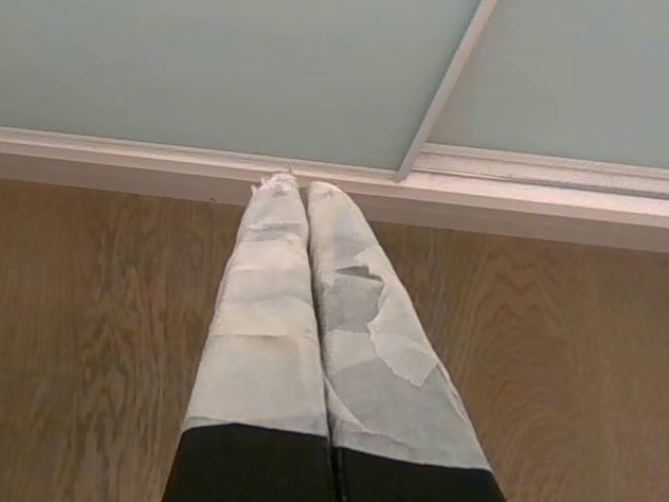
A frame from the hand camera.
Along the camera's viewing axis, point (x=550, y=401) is 0.766 meters out.
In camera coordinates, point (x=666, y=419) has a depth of 0.785 meters.
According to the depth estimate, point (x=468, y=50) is 0.564 meters from the camera.
